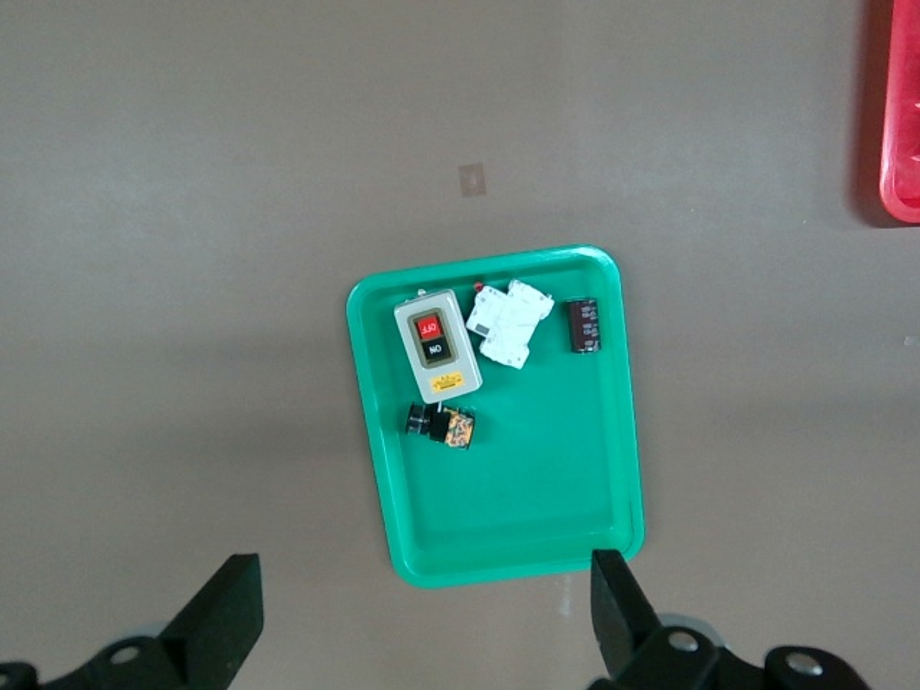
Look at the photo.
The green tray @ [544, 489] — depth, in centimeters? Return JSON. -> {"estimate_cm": 58.8}
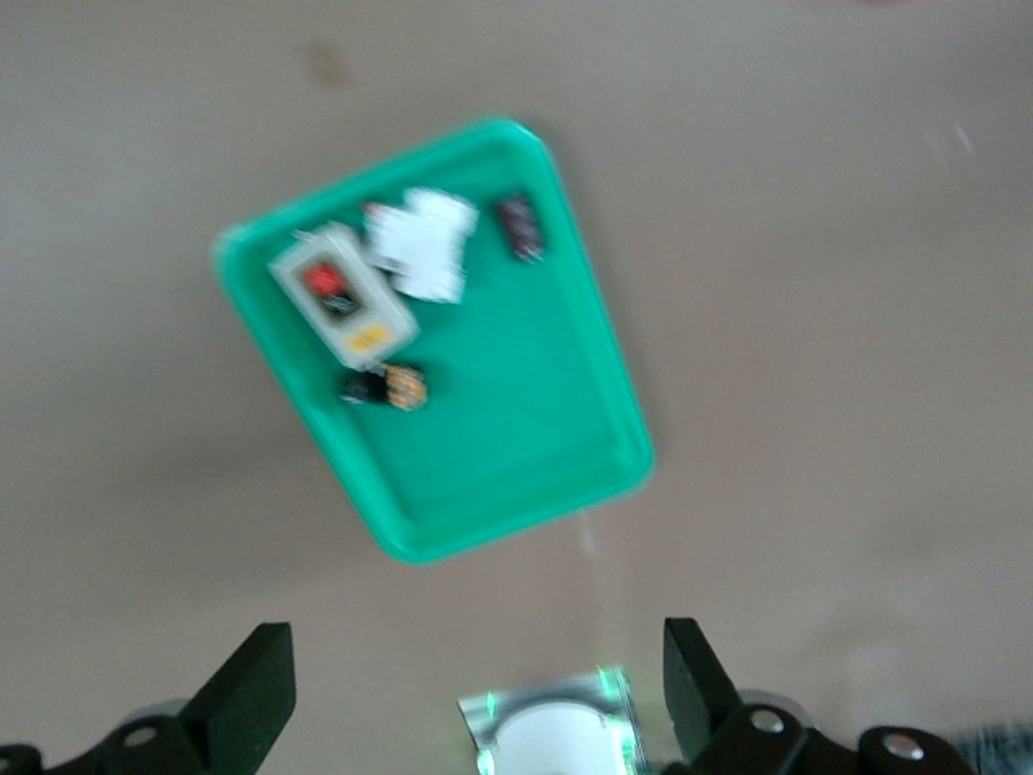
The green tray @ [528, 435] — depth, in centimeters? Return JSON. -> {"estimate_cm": 56.6}
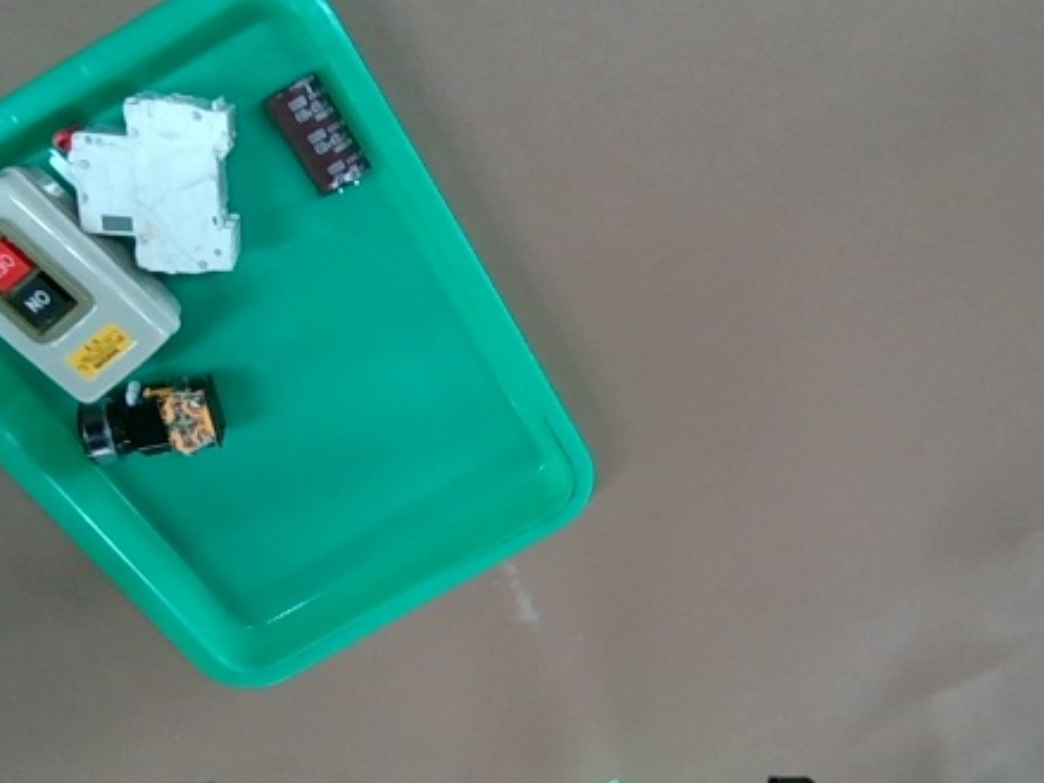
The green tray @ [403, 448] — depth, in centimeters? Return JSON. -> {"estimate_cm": 53.4}
